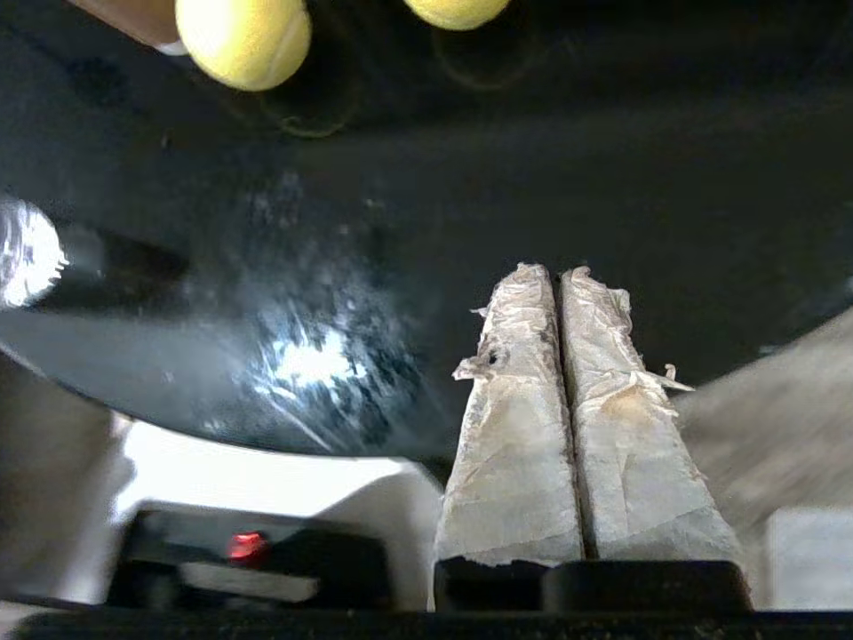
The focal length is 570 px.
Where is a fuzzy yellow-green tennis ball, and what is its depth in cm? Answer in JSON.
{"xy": [247, 36], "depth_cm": 29.6}
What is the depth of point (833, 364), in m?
0.648
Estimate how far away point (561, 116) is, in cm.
31.7
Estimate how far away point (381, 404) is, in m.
0.314
